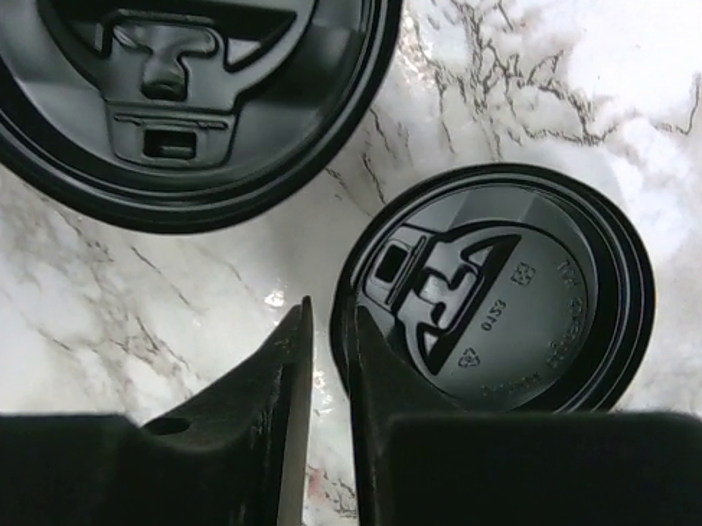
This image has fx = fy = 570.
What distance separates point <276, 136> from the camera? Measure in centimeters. 11.7 cm
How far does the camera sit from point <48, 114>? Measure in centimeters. 11.3 cm
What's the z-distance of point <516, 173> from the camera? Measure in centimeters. 17.3 cm
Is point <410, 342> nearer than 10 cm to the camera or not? nope
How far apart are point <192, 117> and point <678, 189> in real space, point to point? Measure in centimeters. 15.0 cm
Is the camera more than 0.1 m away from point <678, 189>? yep
